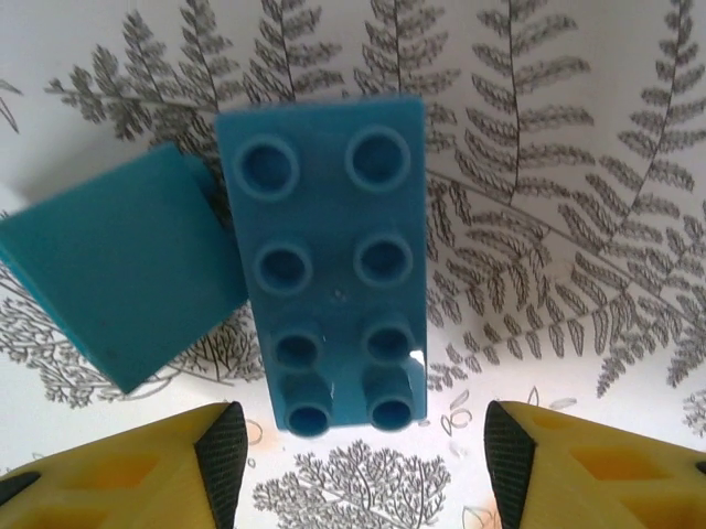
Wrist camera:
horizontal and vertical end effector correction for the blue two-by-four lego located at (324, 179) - 1 cm to the left, 5 cm up.
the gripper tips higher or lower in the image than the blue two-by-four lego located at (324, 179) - Lower.
